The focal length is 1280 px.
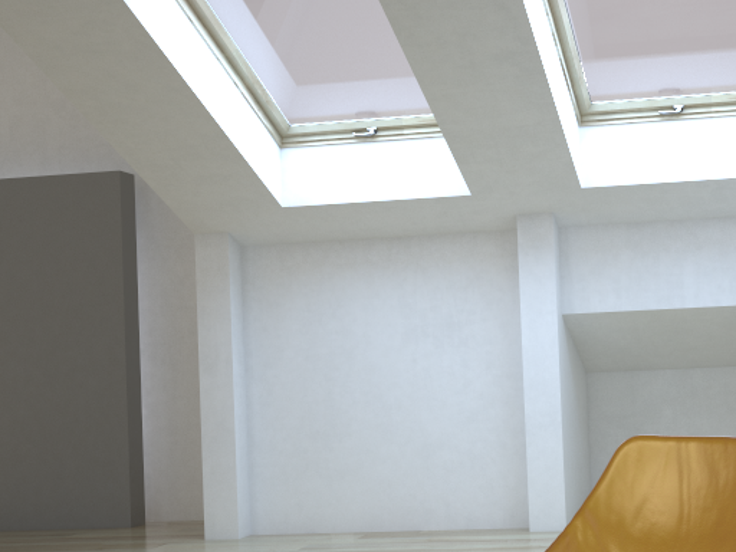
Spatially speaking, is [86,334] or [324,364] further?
[86,334]

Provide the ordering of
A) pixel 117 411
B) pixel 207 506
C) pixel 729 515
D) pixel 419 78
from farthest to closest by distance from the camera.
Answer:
pixel 117 411 → pixel 207 506 → pixel 419 78 → pixel 729 515

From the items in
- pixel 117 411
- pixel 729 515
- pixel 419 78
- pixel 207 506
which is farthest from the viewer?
pixel 117 411

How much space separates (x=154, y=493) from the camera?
8.57m

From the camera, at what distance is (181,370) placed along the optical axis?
856 centimetres

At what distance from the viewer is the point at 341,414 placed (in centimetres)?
732

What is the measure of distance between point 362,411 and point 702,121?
2.49 metres

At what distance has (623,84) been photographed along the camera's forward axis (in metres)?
6.38

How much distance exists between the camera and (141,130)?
650 cm

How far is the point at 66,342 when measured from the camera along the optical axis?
8.47 m

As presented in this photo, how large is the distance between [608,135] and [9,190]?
4.08 m

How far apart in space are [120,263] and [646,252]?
11.2 feet

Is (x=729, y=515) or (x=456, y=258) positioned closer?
(x=729, y=515)

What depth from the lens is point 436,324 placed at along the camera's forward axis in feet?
23.6

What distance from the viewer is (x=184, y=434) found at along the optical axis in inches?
336

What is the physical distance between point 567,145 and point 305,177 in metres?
1.54

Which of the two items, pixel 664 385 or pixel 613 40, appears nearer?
pixel 613 40

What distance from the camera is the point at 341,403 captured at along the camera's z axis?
24.0 feet

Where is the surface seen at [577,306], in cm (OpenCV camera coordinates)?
(114, 17, 695)

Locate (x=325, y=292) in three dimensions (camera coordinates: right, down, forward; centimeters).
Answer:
(-23, 10, 740)

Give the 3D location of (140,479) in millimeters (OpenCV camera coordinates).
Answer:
(-1425, 1298, 8407)

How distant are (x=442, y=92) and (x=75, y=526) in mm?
4055

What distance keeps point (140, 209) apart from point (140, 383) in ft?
3.76
